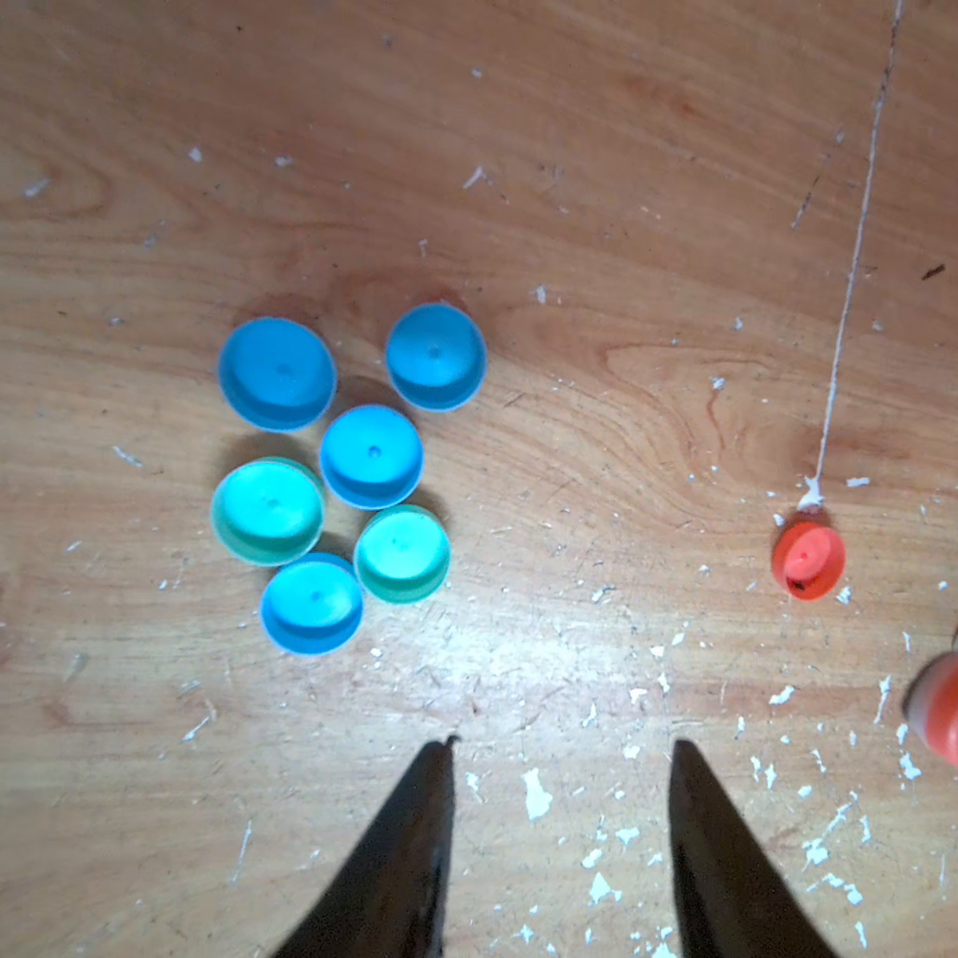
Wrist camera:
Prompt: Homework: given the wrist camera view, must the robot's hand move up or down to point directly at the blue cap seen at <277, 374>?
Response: up

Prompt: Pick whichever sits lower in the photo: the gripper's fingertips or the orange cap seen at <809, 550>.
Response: the gripper's fingertips

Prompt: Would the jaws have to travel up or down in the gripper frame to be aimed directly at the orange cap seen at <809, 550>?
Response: down

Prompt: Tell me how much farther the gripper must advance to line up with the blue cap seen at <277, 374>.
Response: roughly 6.8 centimeters

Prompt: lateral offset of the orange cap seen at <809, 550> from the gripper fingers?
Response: right: 9.4 centimeters

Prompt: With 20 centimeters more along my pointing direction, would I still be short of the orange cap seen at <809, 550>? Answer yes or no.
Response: no

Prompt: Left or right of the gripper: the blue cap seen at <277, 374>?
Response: left

